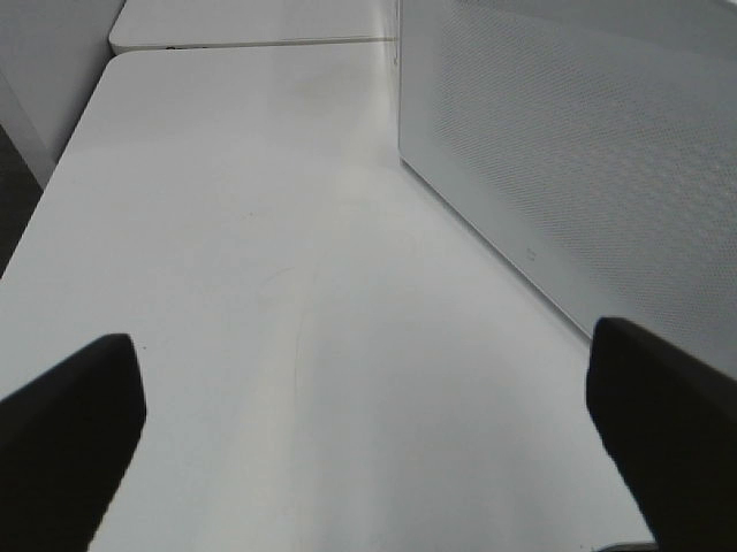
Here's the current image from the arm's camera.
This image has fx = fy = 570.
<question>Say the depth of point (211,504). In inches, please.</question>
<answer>13.8 in</answer>
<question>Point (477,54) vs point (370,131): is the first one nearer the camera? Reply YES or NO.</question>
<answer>YES</answer>
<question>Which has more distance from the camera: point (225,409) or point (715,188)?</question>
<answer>point (225,409)</answer>
